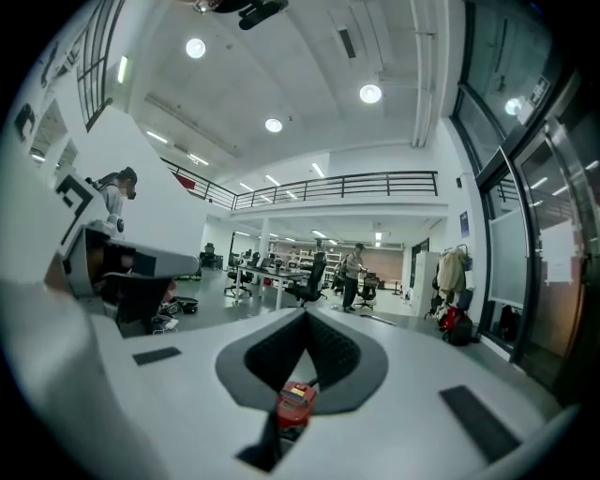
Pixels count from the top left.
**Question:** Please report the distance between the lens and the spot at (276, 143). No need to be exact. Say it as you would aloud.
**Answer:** Five hundred eighteen centimetres.

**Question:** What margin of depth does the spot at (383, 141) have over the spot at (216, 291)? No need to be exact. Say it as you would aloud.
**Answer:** Sixty-eight centimetres.

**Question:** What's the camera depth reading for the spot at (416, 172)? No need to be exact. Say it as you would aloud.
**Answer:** Three hundred eighteen centimetres.

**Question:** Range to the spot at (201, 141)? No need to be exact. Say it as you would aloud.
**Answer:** Five hundred twenty-three centimetres.

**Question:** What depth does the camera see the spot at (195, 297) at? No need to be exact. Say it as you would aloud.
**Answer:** Two hundred twenty-eight centimetres.

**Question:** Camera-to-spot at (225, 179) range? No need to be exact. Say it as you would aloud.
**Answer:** Seven hundred forty-one centimetres.

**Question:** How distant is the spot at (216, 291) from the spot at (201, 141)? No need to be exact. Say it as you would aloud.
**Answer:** Seven hundred nineteen centimetres.

